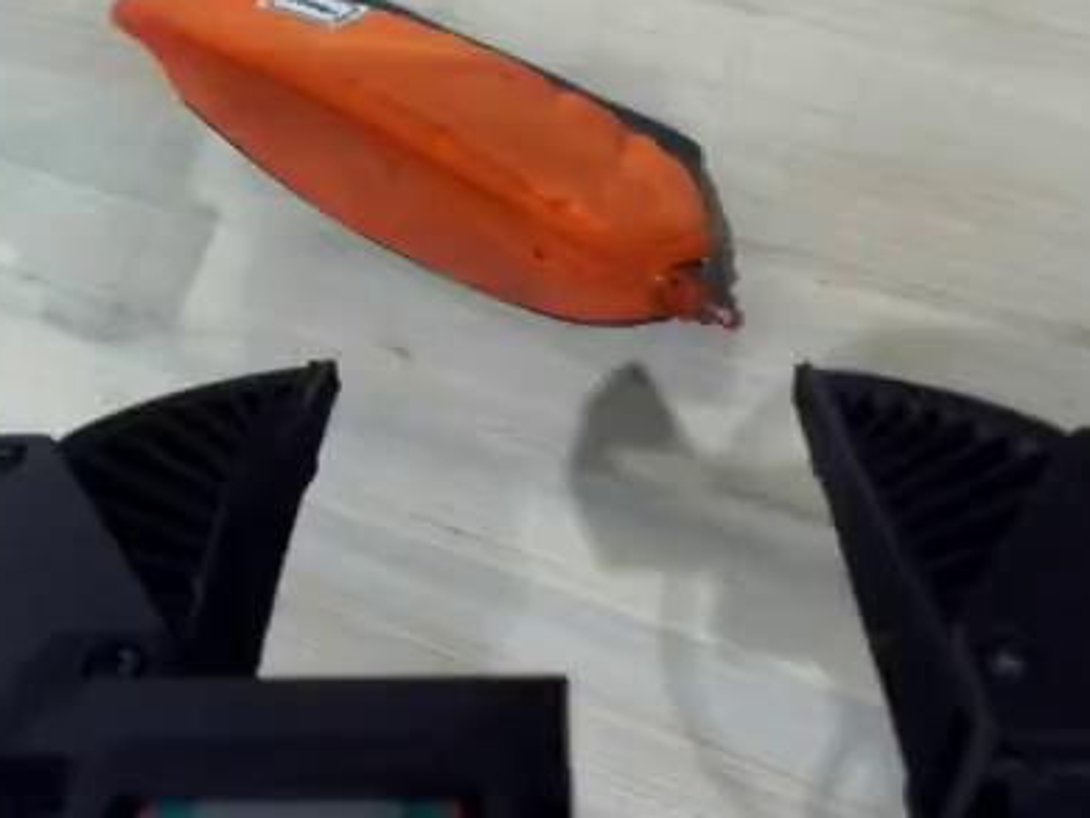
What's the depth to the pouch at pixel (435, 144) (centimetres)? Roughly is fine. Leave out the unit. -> 33
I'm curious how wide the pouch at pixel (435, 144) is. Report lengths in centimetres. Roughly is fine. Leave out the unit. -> 8
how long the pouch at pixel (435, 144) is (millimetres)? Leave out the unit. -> 251
